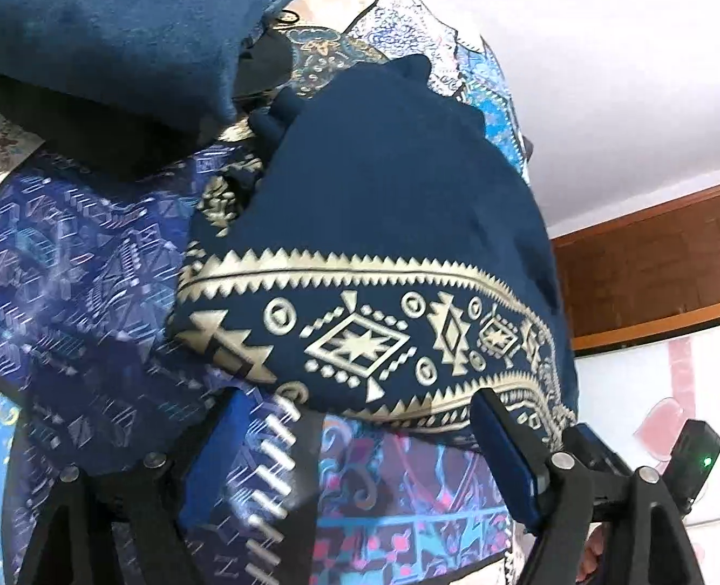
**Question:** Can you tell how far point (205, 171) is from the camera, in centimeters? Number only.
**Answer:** 15.8

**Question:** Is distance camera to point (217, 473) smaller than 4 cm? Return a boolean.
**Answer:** False

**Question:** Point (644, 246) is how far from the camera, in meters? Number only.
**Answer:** 1.422

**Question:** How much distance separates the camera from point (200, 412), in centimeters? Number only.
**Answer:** 10.0

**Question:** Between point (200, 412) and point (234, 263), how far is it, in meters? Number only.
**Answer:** 0.053

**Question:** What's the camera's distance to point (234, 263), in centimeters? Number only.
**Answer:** 10.8

